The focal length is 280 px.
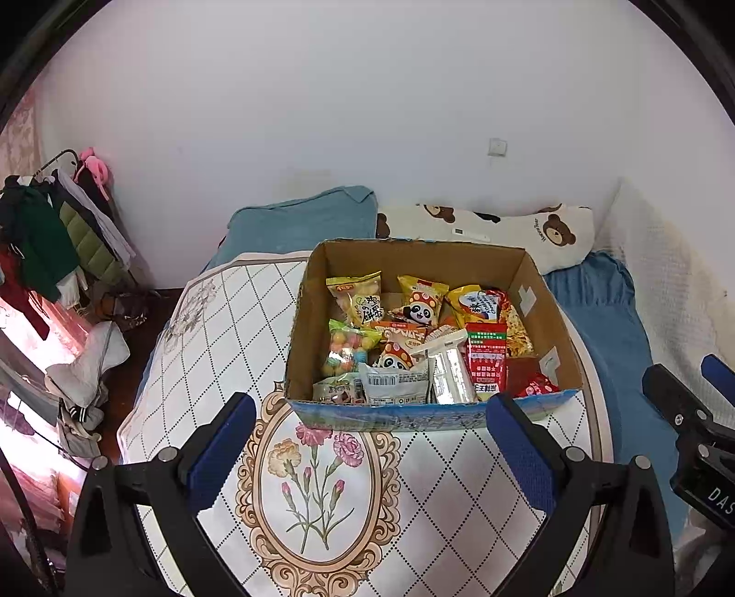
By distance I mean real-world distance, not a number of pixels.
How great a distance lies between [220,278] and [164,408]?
279 mm

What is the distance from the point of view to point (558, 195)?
3.710 ft

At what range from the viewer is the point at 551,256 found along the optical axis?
1.072 meters

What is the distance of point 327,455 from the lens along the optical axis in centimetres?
30.8

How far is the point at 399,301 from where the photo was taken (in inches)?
17.64

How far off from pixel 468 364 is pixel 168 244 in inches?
68.13

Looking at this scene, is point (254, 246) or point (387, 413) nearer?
point (387, 413)

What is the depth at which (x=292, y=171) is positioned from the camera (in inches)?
42.96

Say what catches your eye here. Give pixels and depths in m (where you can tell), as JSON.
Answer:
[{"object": "flower-patterned cloth", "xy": [317, 481], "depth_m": 0.287}, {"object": "red packet", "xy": [485, 362], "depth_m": 0.333}, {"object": "teal pillow", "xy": [302, 225]}, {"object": "open cardboard box", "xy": [538, 282], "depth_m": 0.359}, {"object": "clothes rack", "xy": [50, 229]}]

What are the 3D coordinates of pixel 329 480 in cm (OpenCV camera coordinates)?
(-4.9, 20.2, 28.9)

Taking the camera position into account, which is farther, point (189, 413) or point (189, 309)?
point (189, 309)

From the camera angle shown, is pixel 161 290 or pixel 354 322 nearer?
pixel 354 322

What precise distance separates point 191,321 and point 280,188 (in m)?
0.905

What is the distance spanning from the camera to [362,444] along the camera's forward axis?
0.318 metres

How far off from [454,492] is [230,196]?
4.571 feet

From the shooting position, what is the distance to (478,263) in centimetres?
41.4

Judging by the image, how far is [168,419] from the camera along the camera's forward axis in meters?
0.316

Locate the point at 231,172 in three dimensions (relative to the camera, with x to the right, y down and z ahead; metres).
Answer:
(-0.628, -0.622, 1.061)
